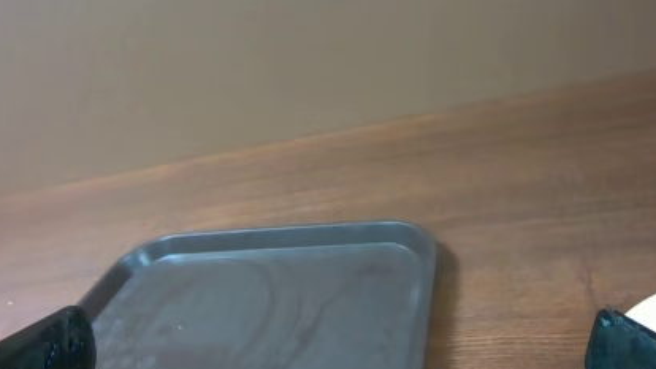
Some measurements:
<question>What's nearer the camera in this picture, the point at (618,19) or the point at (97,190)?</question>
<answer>the point at (618,19)</answer>
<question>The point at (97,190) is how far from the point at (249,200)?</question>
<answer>263 millimetres</answer>
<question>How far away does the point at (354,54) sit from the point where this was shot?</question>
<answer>583 millimetres</answer>
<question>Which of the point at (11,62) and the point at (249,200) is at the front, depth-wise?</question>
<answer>the point at (249,200)</answer>
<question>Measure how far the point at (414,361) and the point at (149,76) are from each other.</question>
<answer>486 millimetres</answer>
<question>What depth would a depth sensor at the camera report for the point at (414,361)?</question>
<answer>310 millimetres</answer>
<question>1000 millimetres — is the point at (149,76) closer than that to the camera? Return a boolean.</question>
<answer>true</answer>
